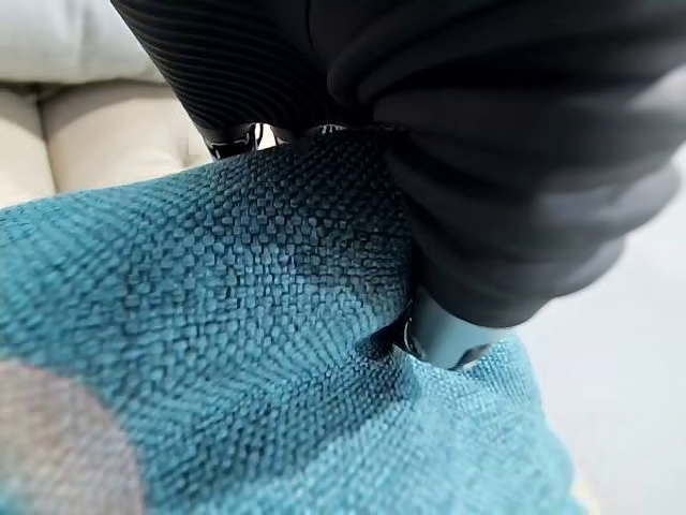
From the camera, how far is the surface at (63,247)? about 64 millimeters
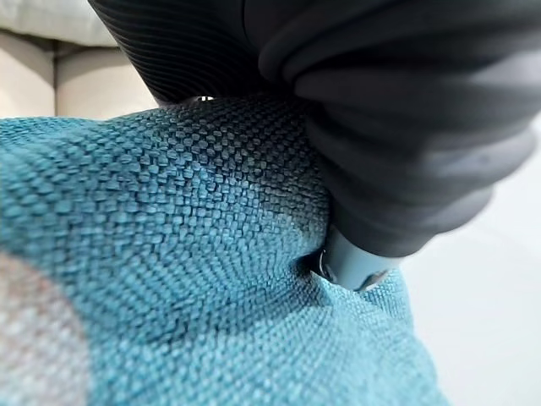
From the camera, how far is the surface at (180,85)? about 93 millimeters
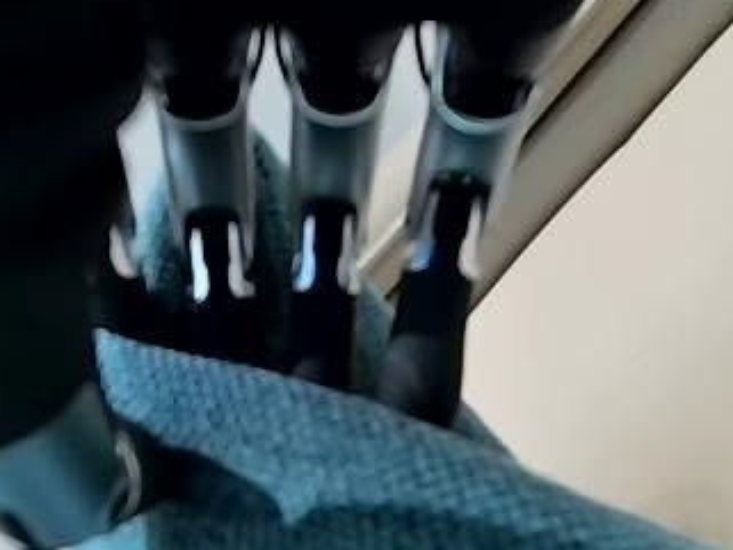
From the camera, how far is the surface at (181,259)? about 131 millimeters
